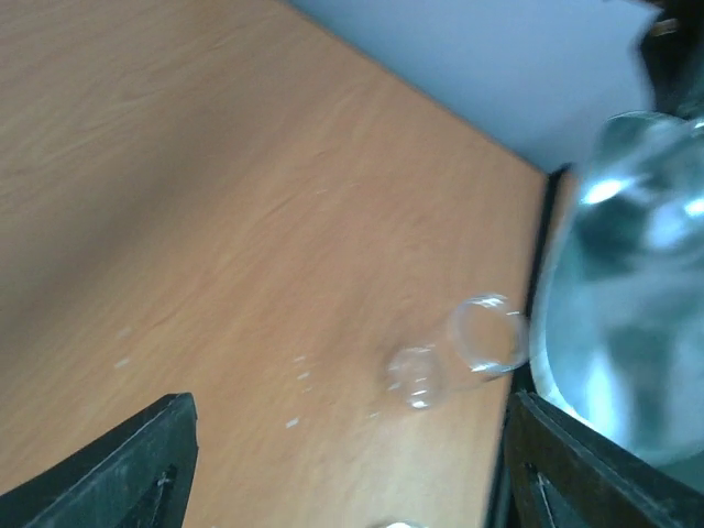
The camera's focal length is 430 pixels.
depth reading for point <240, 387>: 35.0 centimeters
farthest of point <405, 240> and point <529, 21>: Point <529, 21>
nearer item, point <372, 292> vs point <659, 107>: Point <659, 107>
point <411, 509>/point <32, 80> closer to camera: Point <411, 509>
